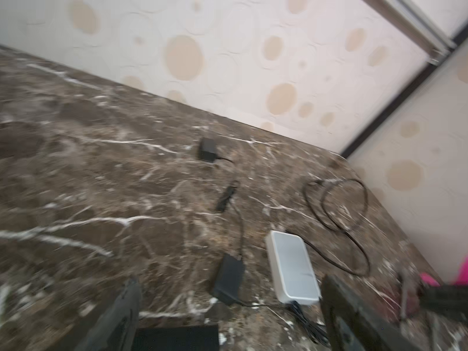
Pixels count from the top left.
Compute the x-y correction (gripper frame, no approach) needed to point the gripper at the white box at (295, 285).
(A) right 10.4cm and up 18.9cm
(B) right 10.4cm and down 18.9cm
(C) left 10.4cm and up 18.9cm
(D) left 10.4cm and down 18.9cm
B
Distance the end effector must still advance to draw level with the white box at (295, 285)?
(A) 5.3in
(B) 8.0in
A
